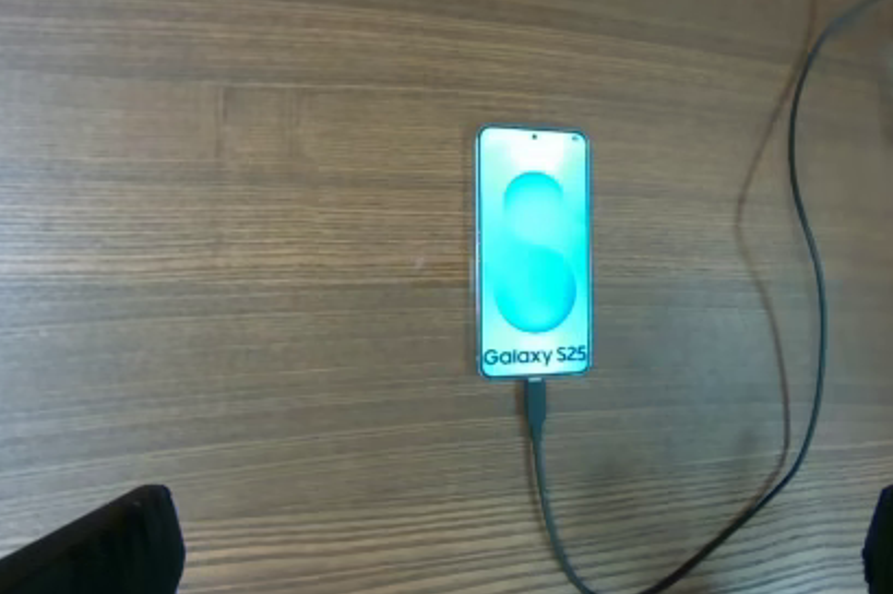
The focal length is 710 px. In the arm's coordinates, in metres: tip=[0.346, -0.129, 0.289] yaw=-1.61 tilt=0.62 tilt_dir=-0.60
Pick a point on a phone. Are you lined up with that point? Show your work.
Phone: pixel (531, 160)
Where the gripper would land if lowered straight down: (325, 362)
Offset right in the image ≈ 0.113 m
Offset up in the image ≈ 0.118 m
Image right, in the arm's axes = (cos(yaw), sin(yaw)) = (cos(-1.61), sin(-1.61)) = (-0.039, -0.999)
Image up, in the arm's axes = (-sin(yaw), cos(yaw)) = (0.999, -0.039)
Move = offset right × image right + offset up × image up = 0.113 × (-0.039, -0.999) + 0.118 × (0.999, -0.039) = (0.113, -0.117) m
Goal = tip + move = (0.346, -0.129) + (0.113, -0.117) = (0.459, -0.246) m
Length of the move = √(0.113² + (-0.117)²) = 0.163 m
Lined up (within 0.02 m)? 0.163 ≥ 0.02, so no
